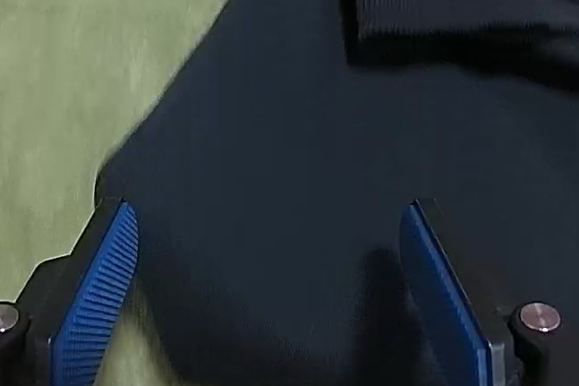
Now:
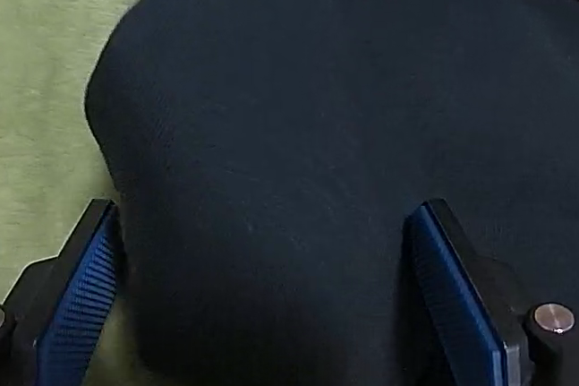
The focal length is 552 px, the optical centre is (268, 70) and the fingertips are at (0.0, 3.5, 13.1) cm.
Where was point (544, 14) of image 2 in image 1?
[506, 100]
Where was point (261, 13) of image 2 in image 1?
[268, 120]
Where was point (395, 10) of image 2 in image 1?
[374, 108]
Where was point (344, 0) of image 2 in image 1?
[334, 101]
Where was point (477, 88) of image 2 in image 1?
[438, 168]
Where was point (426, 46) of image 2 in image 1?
[398, 137]
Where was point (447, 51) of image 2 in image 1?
[414, 140]
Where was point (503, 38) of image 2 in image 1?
[463, 126]
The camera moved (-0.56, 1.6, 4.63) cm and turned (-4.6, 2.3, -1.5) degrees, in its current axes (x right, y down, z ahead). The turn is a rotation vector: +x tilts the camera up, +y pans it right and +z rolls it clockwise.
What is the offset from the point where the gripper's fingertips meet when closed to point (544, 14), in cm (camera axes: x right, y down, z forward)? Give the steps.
In image 1: (506, 100)
Lens distortion: too large to triangulate
Depth ≈ 16.6 cm
Right of the camera ≈ 9.1 cm
Down from the camera ≈ -1.8 cm
Offset = (right, down, depth) - fingertips = (9.1, -1.8, 16.6) - (0.0, 3.5, 13.1) = (9.1, -5.3, 3.5) cm
Would closing now pinch that exact spot? no
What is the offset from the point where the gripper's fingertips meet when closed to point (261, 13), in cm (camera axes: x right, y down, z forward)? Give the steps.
In image 1: (268, 120)
Lens distortion: small
Without the rotation = (268, 120) rotated by (4.6, -2.3, 1.5) degrees = (245, 75)
Parallax in y = 75 - 13 = 62 px
Pixels from centre = 75 - 70 = 5 px
Depth = (focal length * move down - pixels from centre * move ahead) / parallax = (552 * 1.6 - 5 * 4.63) / 62 = (883.2 - 23.15) / 62 = 860.05 / 62 = 13.9 cm
Right of the camera = (x - centre x) * depth / focal length = (261 - 268) * 13.9 / 552 = -0.2 cm
Down from the camera = (y - centre y) * depth / focal length = (13 - 70) * 13.9 / 552 = -1.4 cm
Offset = (right, down, depth) - fingertips = (-0.2, -1.4, 13.9) - (0.0, 3.5, 13.1) = (-0.2, -4.9, 0.8) cm
Would closing now pinch that exact spot? no
